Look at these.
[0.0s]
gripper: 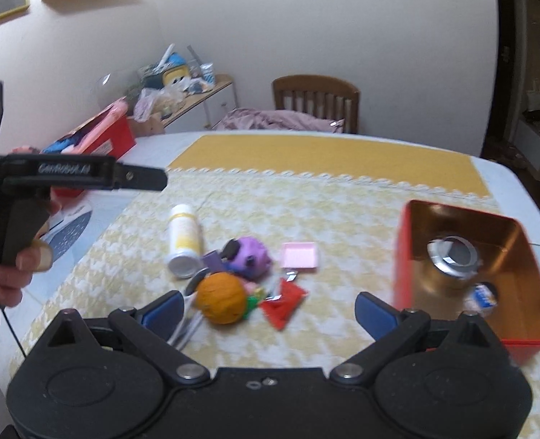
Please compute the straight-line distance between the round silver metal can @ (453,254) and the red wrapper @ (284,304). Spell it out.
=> twenty-one centimetres
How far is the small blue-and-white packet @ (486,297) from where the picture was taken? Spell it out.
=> twenty-two centimetres
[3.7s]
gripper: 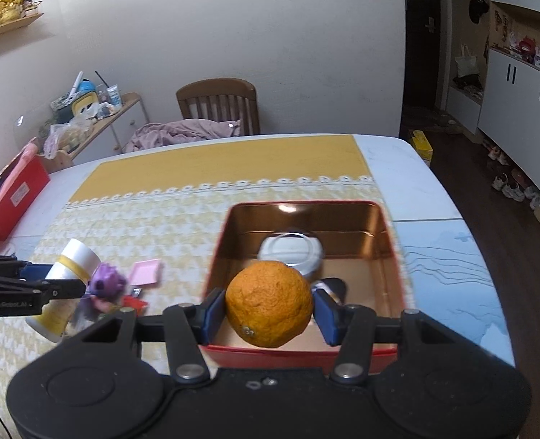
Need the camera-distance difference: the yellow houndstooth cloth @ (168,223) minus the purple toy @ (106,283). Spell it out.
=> thirteen centimetres
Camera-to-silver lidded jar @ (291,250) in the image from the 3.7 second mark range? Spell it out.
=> thirty centimetres
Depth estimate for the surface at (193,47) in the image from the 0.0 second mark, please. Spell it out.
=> one hundred twelve centimetres
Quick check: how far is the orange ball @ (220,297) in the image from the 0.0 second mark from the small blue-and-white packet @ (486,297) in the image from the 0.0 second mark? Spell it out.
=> twenty-nine centimetres
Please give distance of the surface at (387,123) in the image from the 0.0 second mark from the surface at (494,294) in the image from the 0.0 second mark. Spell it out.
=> one hundred eleven centimetres
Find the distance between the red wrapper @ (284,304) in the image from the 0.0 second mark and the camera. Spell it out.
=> twenty-seven centimetres
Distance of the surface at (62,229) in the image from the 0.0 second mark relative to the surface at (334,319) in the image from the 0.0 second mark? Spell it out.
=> fifty-eight centimetres
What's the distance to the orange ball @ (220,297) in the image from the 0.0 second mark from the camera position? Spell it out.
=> twenty-five centimetres
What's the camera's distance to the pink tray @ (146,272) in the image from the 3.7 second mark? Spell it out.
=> thirty-four centimetres
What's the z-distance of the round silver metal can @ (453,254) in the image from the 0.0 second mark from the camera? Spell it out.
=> twenty-six centimetres
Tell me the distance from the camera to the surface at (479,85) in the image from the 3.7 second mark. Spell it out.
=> one hundred eighty-seven centimetres
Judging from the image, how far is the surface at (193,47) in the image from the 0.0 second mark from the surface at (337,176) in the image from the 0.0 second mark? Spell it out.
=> one hundred sixteen centimetres
